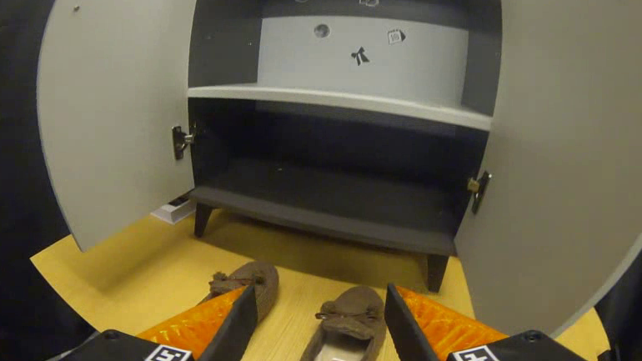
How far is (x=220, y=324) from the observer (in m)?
0.09

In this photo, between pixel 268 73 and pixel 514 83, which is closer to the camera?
pixel 514 83

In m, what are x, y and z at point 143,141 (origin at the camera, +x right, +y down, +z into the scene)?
(-0.257, -0.064, 0.320)

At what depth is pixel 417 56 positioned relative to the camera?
0.50 meters

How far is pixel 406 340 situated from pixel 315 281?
330mm

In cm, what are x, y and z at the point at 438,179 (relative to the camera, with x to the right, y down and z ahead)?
(27.1, -0.2, 57.1)

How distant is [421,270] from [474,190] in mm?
236

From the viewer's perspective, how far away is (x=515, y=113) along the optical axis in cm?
21.5

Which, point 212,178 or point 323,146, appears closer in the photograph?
point 212,178

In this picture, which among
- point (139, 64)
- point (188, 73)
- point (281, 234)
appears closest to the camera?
point (139, 64)

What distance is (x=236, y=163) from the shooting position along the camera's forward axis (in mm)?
564

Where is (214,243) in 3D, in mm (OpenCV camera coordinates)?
(-199, 134, 458)

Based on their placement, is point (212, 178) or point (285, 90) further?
point (212, 178)

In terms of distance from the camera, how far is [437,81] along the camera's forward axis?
0.51m

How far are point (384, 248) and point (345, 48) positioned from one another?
499mm

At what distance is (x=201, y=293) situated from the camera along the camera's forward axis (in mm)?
340

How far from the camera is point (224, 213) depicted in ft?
1.82

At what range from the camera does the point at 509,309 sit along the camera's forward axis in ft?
0.52

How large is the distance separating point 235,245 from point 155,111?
30.1 cm

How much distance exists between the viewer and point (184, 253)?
0.42 metres

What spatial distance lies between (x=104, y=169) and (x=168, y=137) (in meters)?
0.13

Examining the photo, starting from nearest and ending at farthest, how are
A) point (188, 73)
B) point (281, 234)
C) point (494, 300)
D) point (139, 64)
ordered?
point (494, 300), point (139, 64), point (188, 73), point (281, 234)

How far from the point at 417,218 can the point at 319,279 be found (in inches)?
7.68
